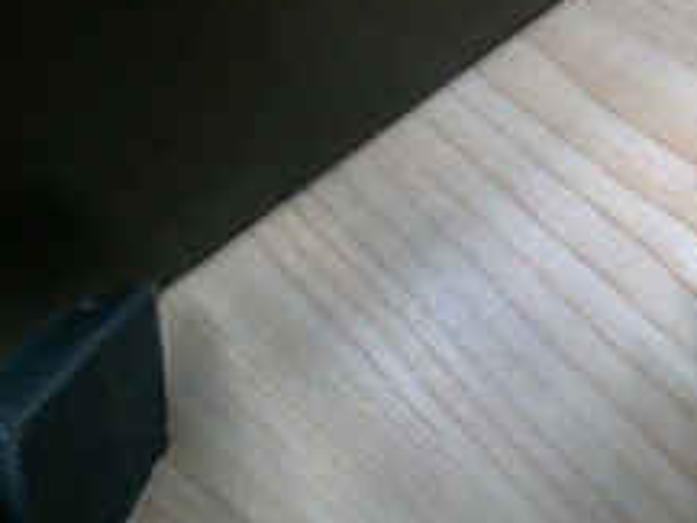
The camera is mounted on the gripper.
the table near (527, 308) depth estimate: 10.9 cm
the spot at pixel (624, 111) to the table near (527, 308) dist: 4.6 cm
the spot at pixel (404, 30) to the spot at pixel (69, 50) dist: 5.5 cm
